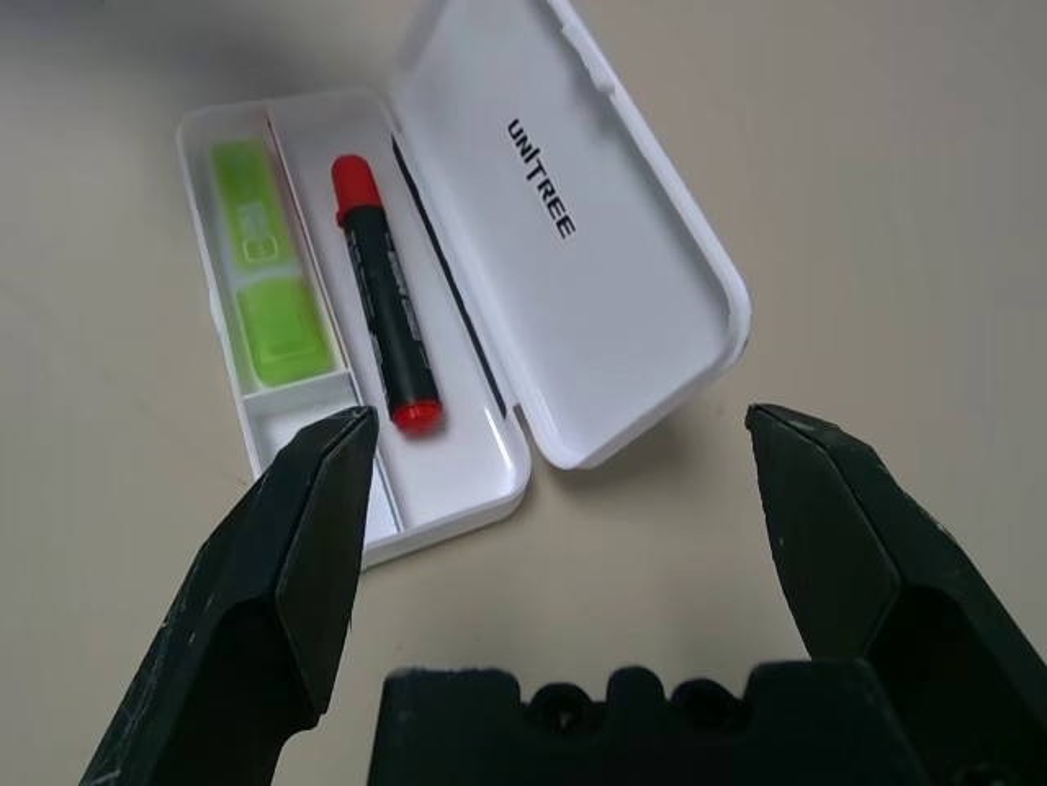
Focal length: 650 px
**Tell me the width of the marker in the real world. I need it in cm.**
1.6

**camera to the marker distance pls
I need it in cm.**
22.8

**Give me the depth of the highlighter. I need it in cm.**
23.1

